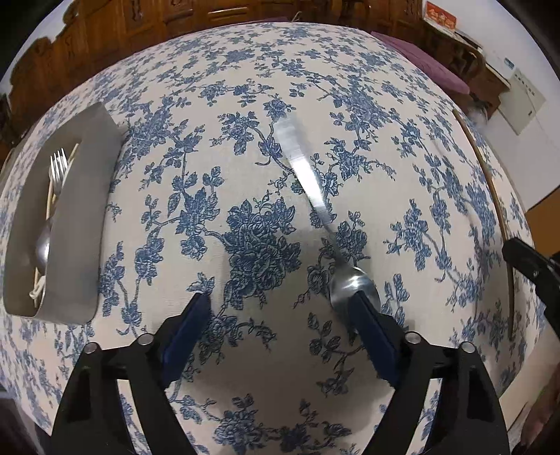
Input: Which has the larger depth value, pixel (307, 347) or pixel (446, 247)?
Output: Ranking pixel (307, 347) and pixel (446, 247) by depth, the farther comes out as pixel (446, 247).
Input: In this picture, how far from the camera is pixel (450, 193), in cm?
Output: The distance between the lens and pixel (450, 193) is 15.4 centimeters.
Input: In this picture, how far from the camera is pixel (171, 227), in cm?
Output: The image puts pixel (171, 227) at a depth of 13.7 centimeters.
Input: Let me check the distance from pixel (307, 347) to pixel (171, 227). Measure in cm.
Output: The estimated distance from pixel (171, 227) to pixel (307, 347) is 11.8 centimeters.
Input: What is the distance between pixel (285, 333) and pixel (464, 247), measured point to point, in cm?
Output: Pixel (464, 247) lies at a distance from pixel (285, 333) of about 16.4 centimeters.
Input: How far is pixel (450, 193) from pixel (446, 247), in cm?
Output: Pixel (446, 247) lies at a distance from pixel (450, 193) of about 6.1 centimeters.
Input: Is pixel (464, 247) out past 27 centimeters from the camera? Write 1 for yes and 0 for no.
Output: 0
